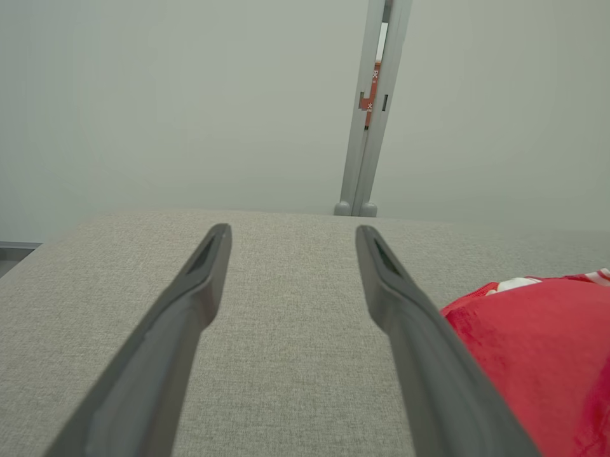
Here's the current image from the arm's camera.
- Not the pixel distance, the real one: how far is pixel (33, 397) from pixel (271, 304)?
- About 17.7 cm.
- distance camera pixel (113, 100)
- About 62.6 cm.
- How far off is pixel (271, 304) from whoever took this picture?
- About 27.3 cm.
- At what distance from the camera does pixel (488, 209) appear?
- About 82.8 cm.
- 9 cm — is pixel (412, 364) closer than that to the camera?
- Yep.
